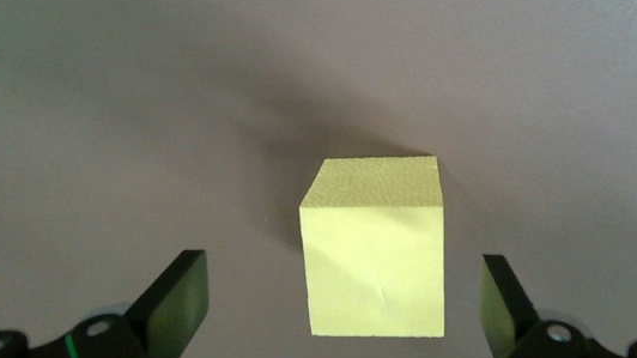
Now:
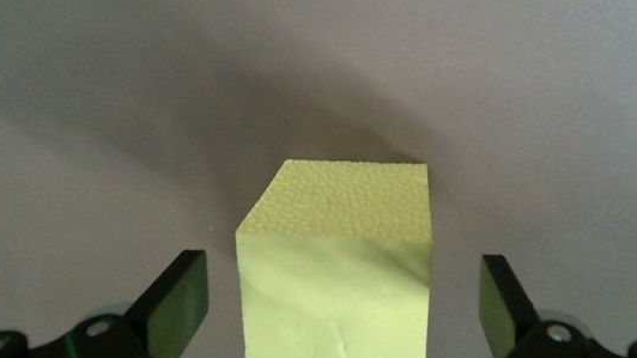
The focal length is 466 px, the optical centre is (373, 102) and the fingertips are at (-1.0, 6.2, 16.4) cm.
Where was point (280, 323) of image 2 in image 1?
[334, 276]
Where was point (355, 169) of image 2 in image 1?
[380, 162]
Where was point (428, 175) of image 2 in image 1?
[437, 163]
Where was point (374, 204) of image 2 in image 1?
[398, 184]
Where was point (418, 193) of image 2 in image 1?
[431, 175]
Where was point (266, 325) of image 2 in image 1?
[323, 278]
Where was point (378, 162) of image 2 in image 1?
[398, 156]
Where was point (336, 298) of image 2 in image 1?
[374, 253]
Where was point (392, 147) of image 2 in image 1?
[408, 147]
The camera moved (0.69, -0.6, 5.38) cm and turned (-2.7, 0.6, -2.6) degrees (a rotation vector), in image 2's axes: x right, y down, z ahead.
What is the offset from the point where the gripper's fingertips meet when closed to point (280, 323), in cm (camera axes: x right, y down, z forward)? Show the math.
Same point in image 1: (334, 276)
Lens distortion: small
Corrected for the turn = (334, 276) rotated by (2.7, -0.6, 2.6) degrees = (323, 250)
Shift in y = 250 − 323 = -73 px
Pixels from centre = 250 − 102 = 148 px
Depth = (focal length × move down − pixels from centre × move ahead) ÷ shift = (466 × (-0.6) − 148 × 5.38) ÷ (-73) = (-279.6 − 796.24) ÷ (-73) = -1075.84 ÷ (-73) = 14.7 cm
Right of the camera = (x − centre x) × depth ÷ focal length = (280 − 373) × 14.7 ÷ 466 = -2.9 cm
Down from the camera = (y − centre y) × depth ÷ focal length = (323 − 102) × 14.7 ÷ 466 = 7.0 cm
From the fingertips = (right, down, depth) − fingertips = (-2.9, 7.0, 14.7) − (-1.0, 6.2, 16.4) = (-1.9, 0.8, -1.7) cm
If I closed now, would that point be between the fingertips? yes
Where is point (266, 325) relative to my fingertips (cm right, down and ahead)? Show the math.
Same point in image 1: (323, 278)
Lens distortion: small
Corrected for the turn = (323, 278) rotated by (2.7, -0.6, 2.6) degrees = (312, 251)
Shift in y = 251 − 325 = -74 px
Pixels from centre = 251 − 102 = 149 px
Depth = (focal length × move down − pixels from centre × move ahead) ÷ shift = (466 × (-0.6) − 149 × 5.38) ÷ (-74) = (-279.6 − 801.62) ÷ (-74) = -1081.22 ÷ (-74) = 14.6 cm
Right of the camera = (x − centre x) × depth ÷ focal length = (266 − 373) × 14.6 ÷ 466 = -3.4 cm
Down from the camera = (y − centre y) × depth ÷ focal length = (325 − 102) × 14.6 ÷ 466 = 7.0 cm
From the fingertips = (right, down, depth) − fingertips = (-3.4, 7.0, 14.6) − (-1.0, 6.2, 16.4) = (-2.4, 0.8, -1.8) cm
If I closed now, would that point be between the fingertips? maybe
